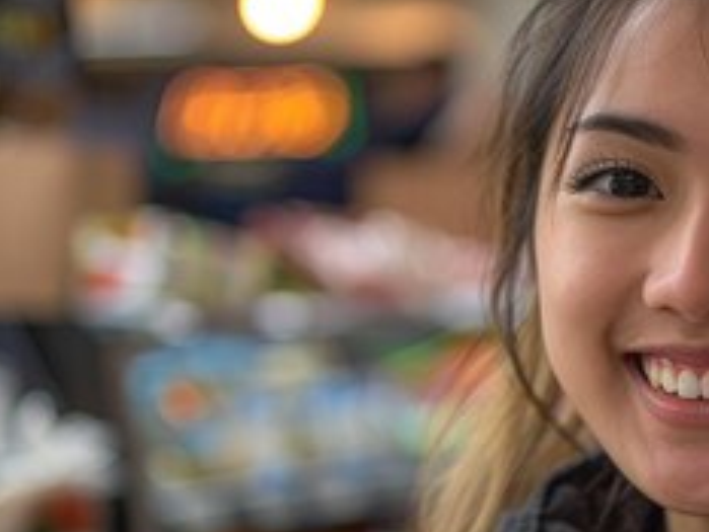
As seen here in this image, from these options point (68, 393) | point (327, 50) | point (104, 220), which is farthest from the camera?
point (327, 50)

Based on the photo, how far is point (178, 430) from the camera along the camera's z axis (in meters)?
4.61

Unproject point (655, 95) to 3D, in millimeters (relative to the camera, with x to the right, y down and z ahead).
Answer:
(214, -121, 1494)

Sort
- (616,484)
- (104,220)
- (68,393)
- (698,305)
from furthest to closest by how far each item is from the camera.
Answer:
(104,220) > (68,393) > (616,484) > (698,305)

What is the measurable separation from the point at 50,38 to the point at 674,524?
109 inches

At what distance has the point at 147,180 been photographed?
16365 millimetres

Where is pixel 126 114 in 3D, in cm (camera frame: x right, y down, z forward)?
(-182, -121, 1690)

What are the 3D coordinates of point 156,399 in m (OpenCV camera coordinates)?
(-0.44, 0.30, 4.66)

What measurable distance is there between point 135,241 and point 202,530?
4.69ft

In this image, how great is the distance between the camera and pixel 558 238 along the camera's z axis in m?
1.57

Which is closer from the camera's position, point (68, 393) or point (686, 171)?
point (686, 171)

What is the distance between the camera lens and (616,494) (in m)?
1.75

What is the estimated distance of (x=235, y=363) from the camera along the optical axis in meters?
5.06

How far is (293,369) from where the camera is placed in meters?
5.31

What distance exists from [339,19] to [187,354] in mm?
9158

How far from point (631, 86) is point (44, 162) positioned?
286cm

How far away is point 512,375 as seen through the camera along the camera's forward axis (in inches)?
76.7

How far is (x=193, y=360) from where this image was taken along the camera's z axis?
4898 millimetres

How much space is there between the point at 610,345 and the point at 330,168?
14.6 meters

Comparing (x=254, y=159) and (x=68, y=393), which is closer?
(x=68, y=393)

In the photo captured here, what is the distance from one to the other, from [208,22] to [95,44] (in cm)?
161

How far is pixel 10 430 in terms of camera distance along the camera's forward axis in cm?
409

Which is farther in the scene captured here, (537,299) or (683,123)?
(537,299)
